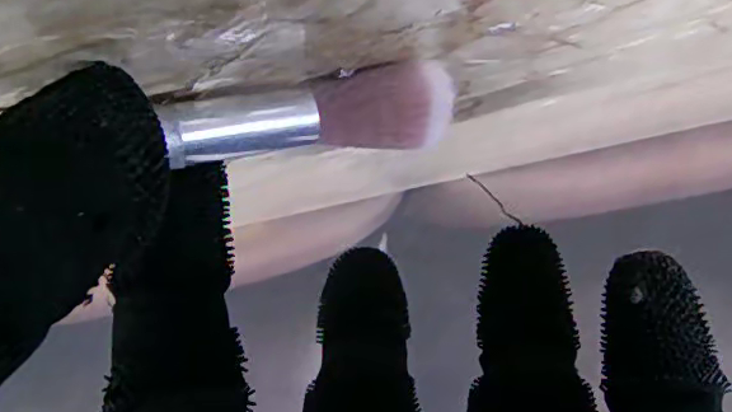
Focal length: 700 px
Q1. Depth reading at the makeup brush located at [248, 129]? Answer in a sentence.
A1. The makeup brush located at [248, 129] appears at a camera distance of 4.7 inches.

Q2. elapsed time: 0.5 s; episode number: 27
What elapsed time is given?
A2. 0.5 s

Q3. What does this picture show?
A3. A black, textured robotic hand holds a brush with a silver ferrule and soft pink bristles next to a pale, marbled surface.

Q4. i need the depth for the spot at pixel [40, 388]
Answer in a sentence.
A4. The range from the camera to the spot at pixel [40, 388] is 19.0 inches.

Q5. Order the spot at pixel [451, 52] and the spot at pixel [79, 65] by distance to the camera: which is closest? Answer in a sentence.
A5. Between the spot at pixel [451, 52] and the spot at pixel [79, 65], the one more in the foreground is the spot at pixel [79, 65].

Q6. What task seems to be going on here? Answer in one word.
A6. Grasping

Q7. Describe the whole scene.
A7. Black gripper fingers with a bumpy texture reach in from the left and bottom of the view, and a brush with pink bristles and a shiny silver band is held between two of them. A cream and brown marbled surface runs across the top. Below it are blurry pinkish shapes against a grey background.

